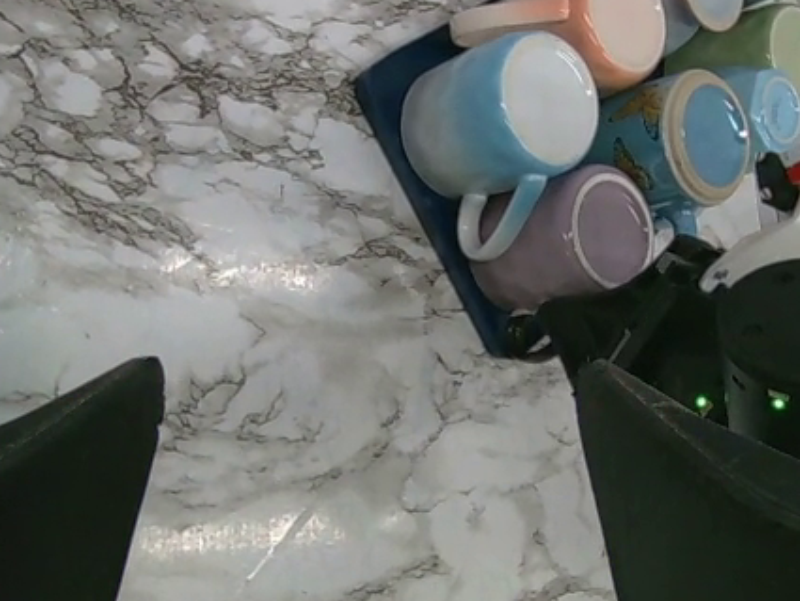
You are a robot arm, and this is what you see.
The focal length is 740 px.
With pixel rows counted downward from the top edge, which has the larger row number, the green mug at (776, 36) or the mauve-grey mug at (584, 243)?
the mauve-grey mug
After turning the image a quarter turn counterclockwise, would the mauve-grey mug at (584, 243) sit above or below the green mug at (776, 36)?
below
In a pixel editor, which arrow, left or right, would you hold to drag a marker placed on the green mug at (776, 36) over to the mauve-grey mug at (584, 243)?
left
